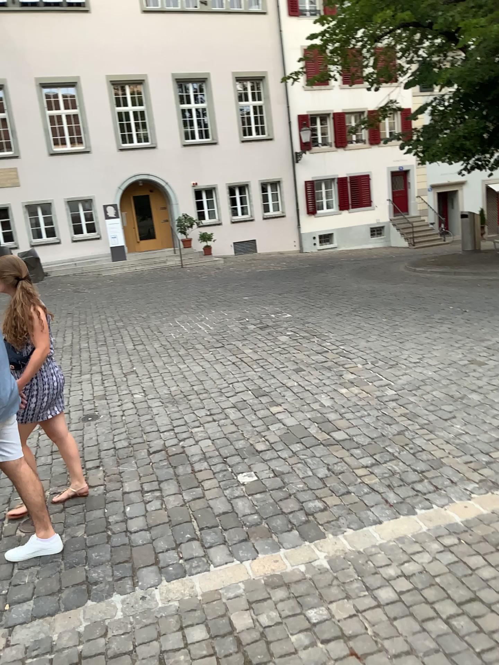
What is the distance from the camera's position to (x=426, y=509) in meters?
3.24

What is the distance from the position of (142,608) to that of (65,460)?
4.48 ft

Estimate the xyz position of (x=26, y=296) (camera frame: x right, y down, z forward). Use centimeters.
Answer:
(-135, -21, 333)

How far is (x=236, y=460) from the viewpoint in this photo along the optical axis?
4086mm

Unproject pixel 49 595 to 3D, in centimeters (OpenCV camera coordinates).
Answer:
(-101, 133, 280)

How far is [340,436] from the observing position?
169 inches

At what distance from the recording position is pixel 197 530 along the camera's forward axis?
325cm

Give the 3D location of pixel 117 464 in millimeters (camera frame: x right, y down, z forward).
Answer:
(-999, 1007, 4152)

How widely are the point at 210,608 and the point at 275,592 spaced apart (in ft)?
1.04

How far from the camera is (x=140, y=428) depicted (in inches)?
189

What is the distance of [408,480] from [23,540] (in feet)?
7.91

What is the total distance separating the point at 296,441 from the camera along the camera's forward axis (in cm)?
428

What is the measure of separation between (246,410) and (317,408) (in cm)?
62

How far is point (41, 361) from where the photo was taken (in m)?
3.50

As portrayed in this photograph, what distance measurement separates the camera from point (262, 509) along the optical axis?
341 cm

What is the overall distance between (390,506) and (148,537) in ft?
4.70

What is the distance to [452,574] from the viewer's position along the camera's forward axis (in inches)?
105
